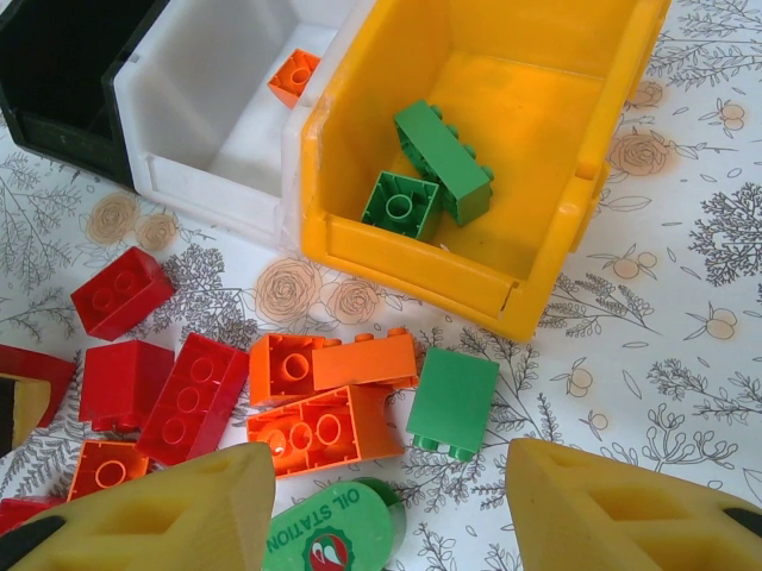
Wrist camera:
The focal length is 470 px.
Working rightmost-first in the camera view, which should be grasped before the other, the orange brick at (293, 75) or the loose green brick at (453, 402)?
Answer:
the loose green brick
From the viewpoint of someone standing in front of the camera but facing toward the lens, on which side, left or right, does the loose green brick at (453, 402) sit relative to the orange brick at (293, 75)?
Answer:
left
